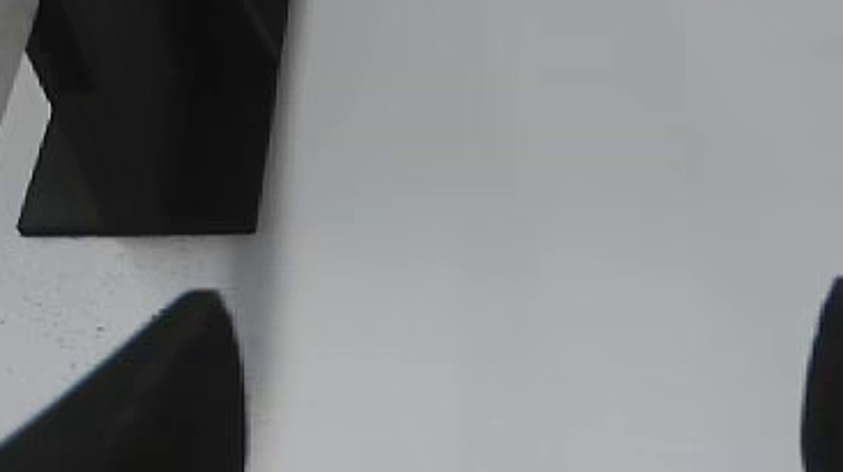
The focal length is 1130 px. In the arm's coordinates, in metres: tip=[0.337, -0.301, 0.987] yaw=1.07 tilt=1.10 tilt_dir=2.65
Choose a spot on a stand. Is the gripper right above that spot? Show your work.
Stand: pixel (150, 42)
Spot straight below the gripper: below the image
Offset right in the image: about -0.123 m
Offset up in the image: about 0.202 m
Image right, in the arm's axes = (cos(yaw), sin(yaw)) = (cos(1.07), sin(1.07)) = (0.480, 0.877)
Image up, in the arm's axes = (-sin(yaw), cos(yaw)) = (-0.877, 0.480)
Move = offset right * image right + offset up * image up = -0.123 * (0.480, 0.877) + 0.202 * (-0.877, 0.480) = (-0.236, -0.011) m
Goal = tip + move = (0.337, -0.301) + (-0.236, -0.011) = (0.101, -0.312) m
Distance to move = sqrt((-0.236)^2 + (-0.011)^2) = 0.236 m
Lined up (within 0.02 m)? 0.236 >= 0.02, so no
